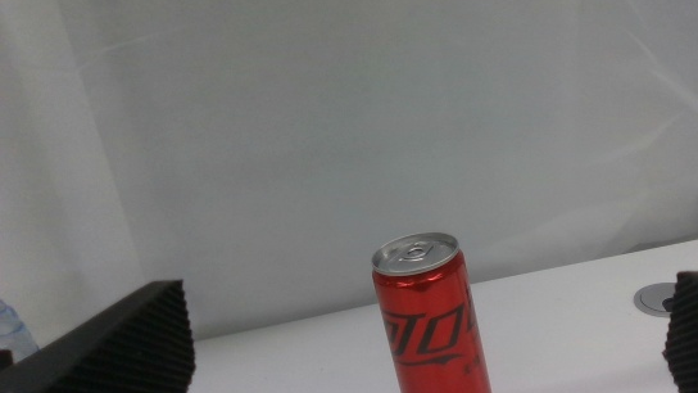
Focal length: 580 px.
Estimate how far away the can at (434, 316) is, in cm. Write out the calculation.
True span ≈ 4.9 cm
Endpoints: (385, 327), (473, 309)
Span in the image = √((473 - 385)² + (327 - 309)²) = 90 px
Distance = focal length × true span / span in the image = 580 × 4.9 / 90 = 31.6 cm
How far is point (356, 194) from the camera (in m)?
0.589
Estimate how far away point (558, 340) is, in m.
0.472
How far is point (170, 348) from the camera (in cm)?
11.1
